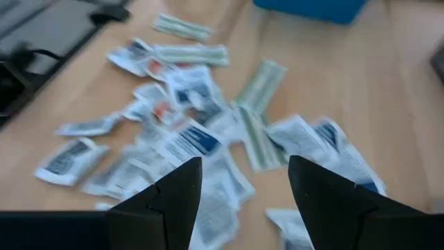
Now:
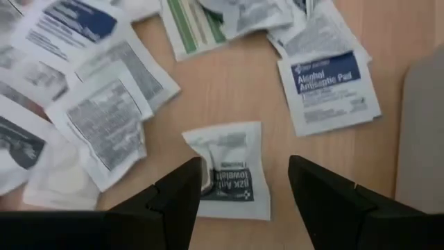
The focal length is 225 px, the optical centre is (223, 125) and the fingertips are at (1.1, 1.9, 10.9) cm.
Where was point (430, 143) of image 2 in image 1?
out of view
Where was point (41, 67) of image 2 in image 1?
[170, 166]
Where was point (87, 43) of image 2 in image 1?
[201, 155]
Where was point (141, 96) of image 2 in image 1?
[233, 194]
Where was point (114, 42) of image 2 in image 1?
[217, 157]
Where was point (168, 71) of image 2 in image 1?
[249, 179]
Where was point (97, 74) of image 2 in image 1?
[210, 176]
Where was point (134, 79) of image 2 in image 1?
[228, 182]
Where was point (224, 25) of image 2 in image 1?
[286, 154]
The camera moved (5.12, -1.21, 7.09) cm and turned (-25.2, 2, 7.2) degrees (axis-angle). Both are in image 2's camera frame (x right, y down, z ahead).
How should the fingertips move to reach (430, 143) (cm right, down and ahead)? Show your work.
Match in image 1: out of view, so can't triangulate
Depth by eye ≈ 11.2 cm
Right of the camera = (x - centre x) * depth / focal length = (430 - 223) * 11.2 / 225 = 10.3 cm
Down from the camera = (y - centre y) * depth / focal length = (143 - 125) * 11.2 / 225 = 0.9 cm
From the fingertips = (right, down, depth) - fingertips = (10.3, 0.9, 11.2) - (1.1, 1.9, 10.9) = (9.2, -1.0, 0.3) cm
Is that point where the fingertips would close? no
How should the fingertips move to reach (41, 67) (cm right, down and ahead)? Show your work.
Match in image 1: (170, 166)
Lens distortion: small
With the camera's turn undone = (170, 166) rotated by (25.2, -2, -7.2) degrees = (160, 73)
Parallax in x = 160 - 41 = 119 px
Pixels from centre = 160 - 223 = -63 px
Depth = (focal length * move right - pixels from centre * move ahead) / parallax = (225 * 5.12 - (-63) * 7.09) / 119 = (1152 - (-446.67)) / 119 = 1598.67 / 119 = 13.4 cm
Right of the camera ≈ -11.0 cm
Down from the camera ≈ -3.5 cm
From the fingertips = (right, down, depth) - fingertips = (-11.0, -3.5, 13.4) - (1.1, 1.9, 10.9) = (-12.1, -5.4, 2.5) cm
Is that point where the fingertips would close? no
